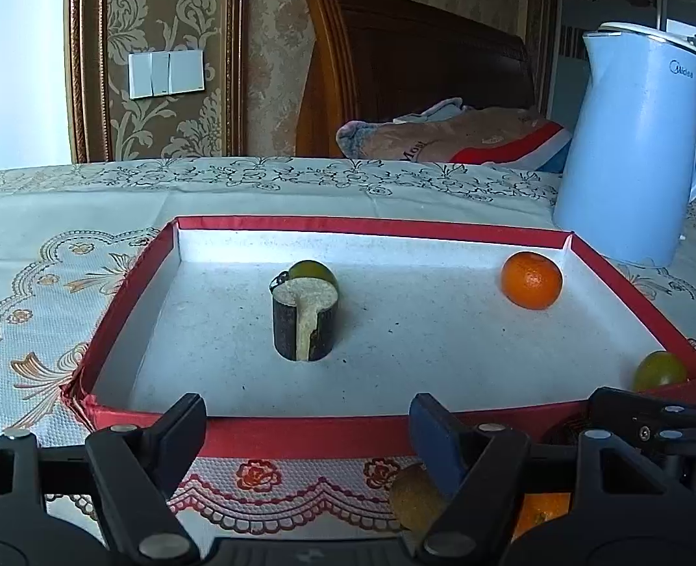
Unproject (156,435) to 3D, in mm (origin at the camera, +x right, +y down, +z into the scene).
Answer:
(-43, 34, 100)

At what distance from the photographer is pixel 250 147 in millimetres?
1156

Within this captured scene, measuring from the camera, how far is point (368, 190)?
52.4 centimetres

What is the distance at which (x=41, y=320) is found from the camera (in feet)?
0.847

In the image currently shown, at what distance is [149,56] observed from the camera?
800mm

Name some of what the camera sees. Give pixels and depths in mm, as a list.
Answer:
- brownish fruit (411, 494): 162 mm

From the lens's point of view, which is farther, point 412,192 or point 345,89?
point 345,89

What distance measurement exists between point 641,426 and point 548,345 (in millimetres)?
146

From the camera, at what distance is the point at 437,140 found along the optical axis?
114.7 centimetres

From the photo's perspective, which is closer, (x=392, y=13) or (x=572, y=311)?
(x=572, y=311)

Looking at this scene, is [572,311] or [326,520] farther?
[572,311]

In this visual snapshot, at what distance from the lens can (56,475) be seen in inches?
3.17

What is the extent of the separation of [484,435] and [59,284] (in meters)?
0.304

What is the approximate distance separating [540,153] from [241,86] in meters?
1.019

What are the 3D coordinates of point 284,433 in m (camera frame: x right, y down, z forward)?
(-0.024, 0.057, 0.178)

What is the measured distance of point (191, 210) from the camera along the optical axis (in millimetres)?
426

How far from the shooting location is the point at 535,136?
5.303ft

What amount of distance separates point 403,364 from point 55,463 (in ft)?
0.652
